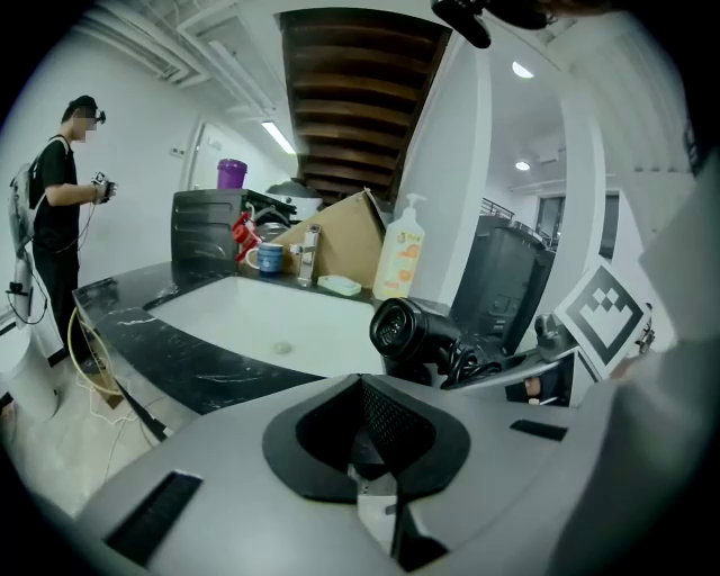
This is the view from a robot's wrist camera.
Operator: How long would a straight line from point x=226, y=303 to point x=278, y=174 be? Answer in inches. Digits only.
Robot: 171.6
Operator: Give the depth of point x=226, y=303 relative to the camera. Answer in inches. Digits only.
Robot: 11.6
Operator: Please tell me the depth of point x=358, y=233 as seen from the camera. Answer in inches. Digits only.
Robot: 19.6
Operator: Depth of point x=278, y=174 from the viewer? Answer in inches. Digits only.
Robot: 130.3
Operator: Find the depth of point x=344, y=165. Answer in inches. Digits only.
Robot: 77.5
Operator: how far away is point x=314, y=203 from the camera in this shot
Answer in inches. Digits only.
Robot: 53.3
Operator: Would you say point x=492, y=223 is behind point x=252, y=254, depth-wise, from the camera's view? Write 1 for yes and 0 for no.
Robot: 1
